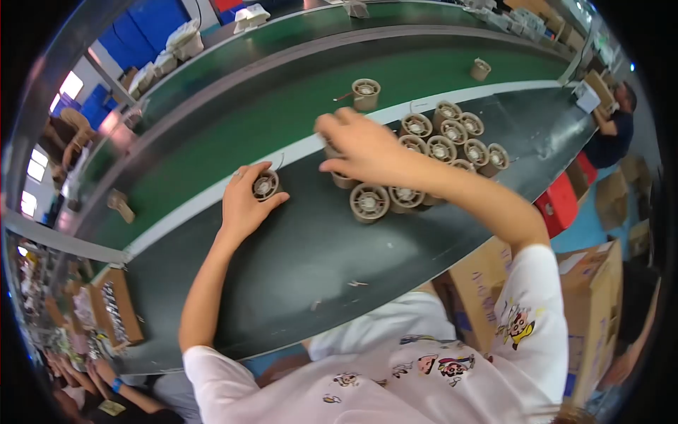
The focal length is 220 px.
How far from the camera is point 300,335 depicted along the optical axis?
325mm

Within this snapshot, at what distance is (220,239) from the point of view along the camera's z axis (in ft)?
0.96

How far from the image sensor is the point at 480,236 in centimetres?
34.8

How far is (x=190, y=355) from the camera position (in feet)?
0.75

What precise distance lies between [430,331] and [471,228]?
0.710ft

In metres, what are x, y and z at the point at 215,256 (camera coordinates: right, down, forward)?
(-0.179, 0.054, 0.286)

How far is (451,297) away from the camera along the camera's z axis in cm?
56.1

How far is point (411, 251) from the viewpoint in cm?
35.5

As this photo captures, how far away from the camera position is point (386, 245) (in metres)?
0.36

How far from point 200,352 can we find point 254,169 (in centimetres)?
29.8

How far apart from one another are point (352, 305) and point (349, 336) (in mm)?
121

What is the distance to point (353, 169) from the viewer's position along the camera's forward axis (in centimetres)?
24.9

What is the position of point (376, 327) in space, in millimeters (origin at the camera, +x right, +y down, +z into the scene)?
(84, 216, 397)

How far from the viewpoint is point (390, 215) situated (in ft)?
1.22

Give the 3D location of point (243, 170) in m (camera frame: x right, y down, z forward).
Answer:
(-0.143, -0.079, 0.313)
